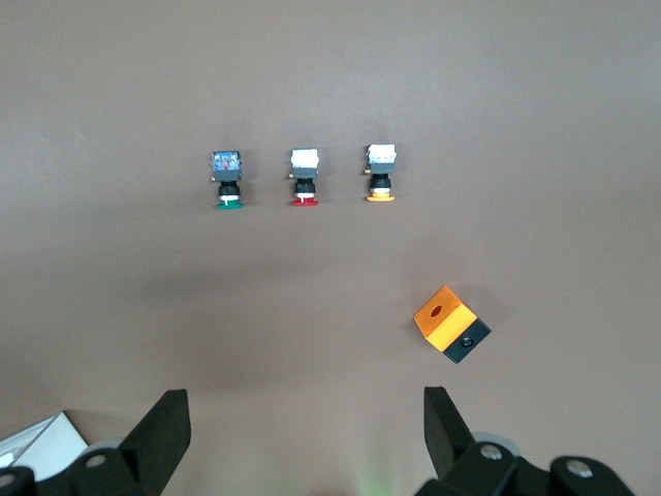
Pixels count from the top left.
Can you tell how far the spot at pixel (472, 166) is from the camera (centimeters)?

I'd estimate 57.8 cm.

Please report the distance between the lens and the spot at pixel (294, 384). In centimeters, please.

Roughly 65.8 cm from the viewpoint.

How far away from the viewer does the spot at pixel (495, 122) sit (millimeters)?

Roughly 563 mm.

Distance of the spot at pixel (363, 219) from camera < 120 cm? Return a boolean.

True

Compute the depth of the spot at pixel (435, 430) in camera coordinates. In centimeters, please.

Roughly 14.9 cm.

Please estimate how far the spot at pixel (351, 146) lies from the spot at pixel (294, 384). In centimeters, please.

Around 39.1 cm.

